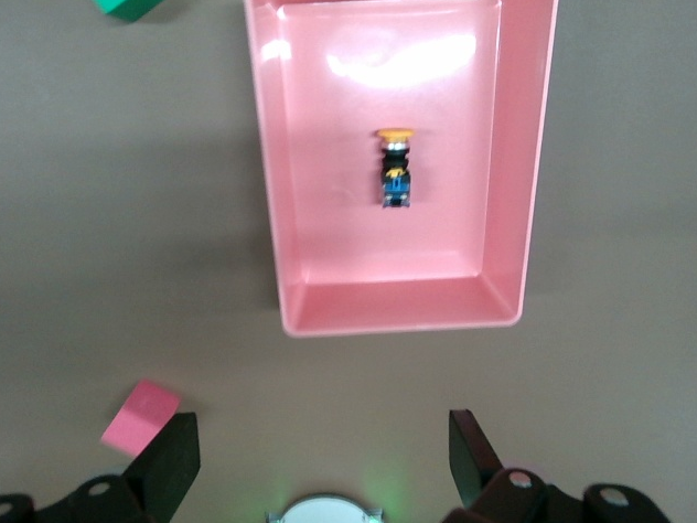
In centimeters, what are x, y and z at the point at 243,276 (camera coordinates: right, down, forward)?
(-12.8, 1.8, 51.9)

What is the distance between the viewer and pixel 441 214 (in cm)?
49.0

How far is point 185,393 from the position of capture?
58.3cm

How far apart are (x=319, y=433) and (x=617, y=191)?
0.496 meters

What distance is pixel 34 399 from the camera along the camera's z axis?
1.916 ft

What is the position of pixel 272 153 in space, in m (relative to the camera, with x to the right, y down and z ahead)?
(-0.070, -0.100, 0.396)

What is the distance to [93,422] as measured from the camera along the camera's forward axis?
1.972 feet

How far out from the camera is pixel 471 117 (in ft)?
1.473

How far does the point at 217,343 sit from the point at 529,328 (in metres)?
0.406

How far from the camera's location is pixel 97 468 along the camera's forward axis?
2.082 feet

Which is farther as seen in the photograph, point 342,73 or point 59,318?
point 59,318

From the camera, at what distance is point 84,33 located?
0.417 metres

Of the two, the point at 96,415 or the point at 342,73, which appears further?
the point at 96,415

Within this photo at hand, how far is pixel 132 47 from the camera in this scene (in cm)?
42.3

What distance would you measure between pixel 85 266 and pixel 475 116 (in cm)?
48.1

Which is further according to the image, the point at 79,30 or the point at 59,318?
the point at 59,318

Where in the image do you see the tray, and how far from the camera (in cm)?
(515, 216), 42.2 cm

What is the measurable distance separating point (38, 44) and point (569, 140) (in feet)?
1.821
